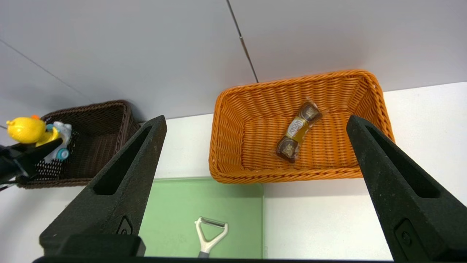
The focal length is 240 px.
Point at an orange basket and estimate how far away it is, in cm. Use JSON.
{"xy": [233, 160], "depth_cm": 47.1}
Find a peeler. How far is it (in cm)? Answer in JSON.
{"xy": [208, 233], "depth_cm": 45.2}
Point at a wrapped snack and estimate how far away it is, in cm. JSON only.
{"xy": [298, 130], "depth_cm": 43.8}
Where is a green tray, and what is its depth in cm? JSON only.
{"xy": [175, 212], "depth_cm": 49.4}
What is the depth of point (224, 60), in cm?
42.4
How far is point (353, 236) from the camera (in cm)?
38.3
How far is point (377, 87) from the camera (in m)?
0.39
